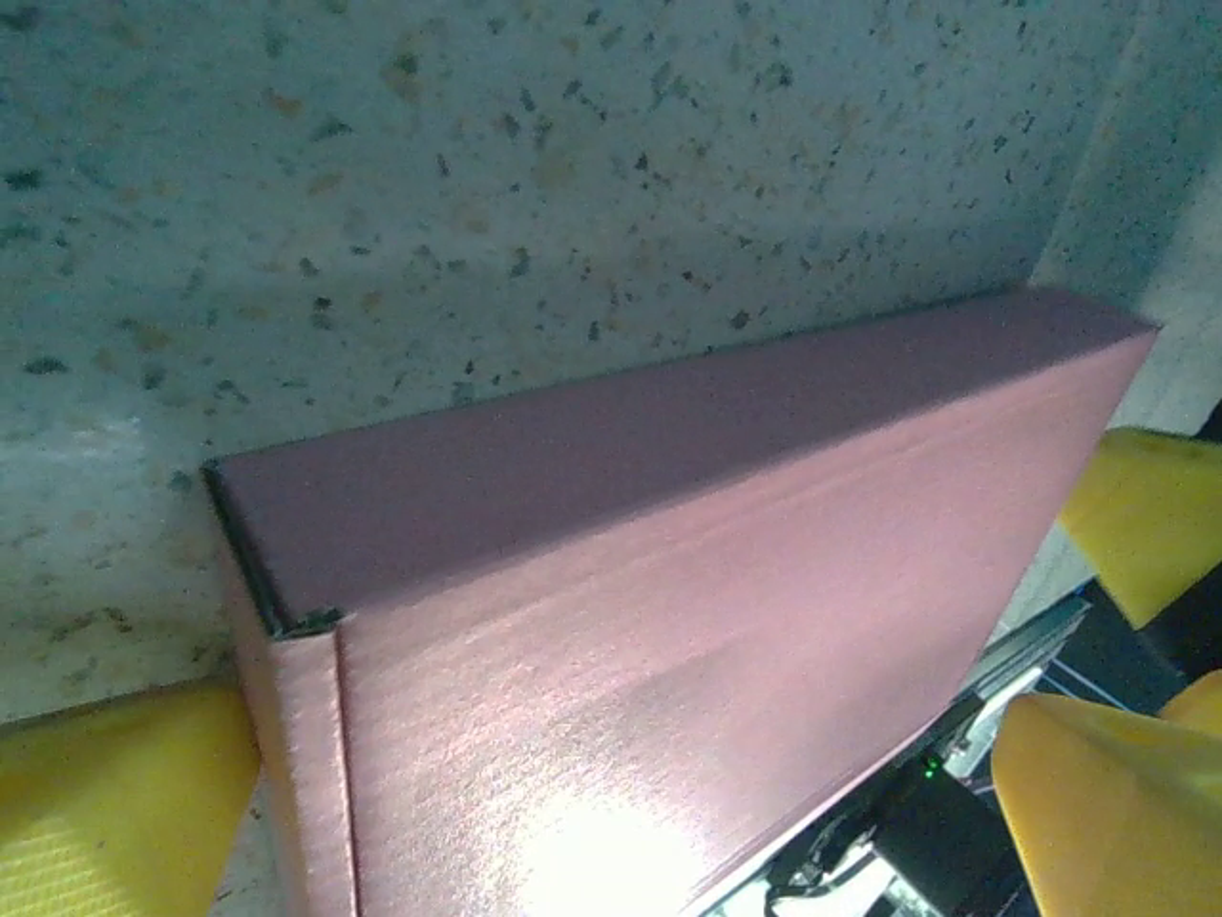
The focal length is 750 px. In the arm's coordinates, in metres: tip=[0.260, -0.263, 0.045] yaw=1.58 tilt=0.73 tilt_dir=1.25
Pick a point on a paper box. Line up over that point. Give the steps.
Paper box: at (631, 631)
Going straight down, the gripper lands at: (594, 701)
Offset right in the picture ≈ 0.005 m
Offset up in the picture ≈ 0.010 m
Picture right, in the arm's axes = (cos(yaw), sin(yaw)) = (cos(1.58), sin(1.58)) = (-0.009, 1.000)
Picture up, in the arm's axes = (-sin(yaw), cos(yaw)) = (-1.000, -0.009)
Move = offset right × picture right + offset up × picture up = 0.005 × (-0.009, 1.000) + 0.010 × (-1.000, -0.009) = (-0.010, 0.005) m
Target = tip + move = (0.260, -0.263) + (-0.010, 0.005) = (0.250, -0.258) m
Length of the move = √((-0.010)² + 0.005²) = 0.011 m
Lined up already (within 0.02 m)? 0.011 < 0.02, so yes
